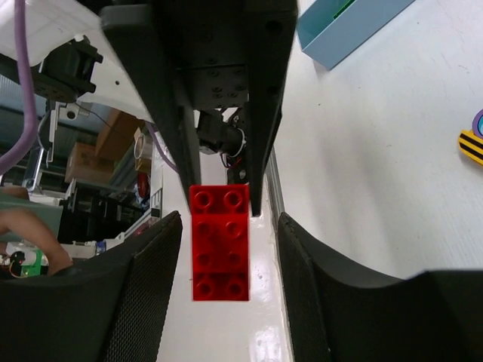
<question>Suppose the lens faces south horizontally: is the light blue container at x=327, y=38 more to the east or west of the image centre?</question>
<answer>West.</answer>
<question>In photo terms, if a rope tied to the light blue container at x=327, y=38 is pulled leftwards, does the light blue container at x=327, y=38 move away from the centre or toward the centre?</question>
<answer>Toward the centre.</answer>
